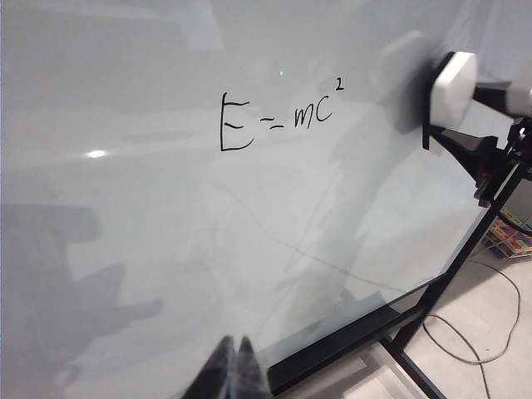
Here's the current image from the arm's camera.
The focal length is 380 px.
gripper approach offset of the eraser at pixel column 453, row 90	36 centimeters.
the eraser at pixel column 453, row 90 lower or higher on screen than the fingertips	Higher.
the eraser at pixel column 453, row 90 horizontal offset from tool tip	Right: 20 centimeters.
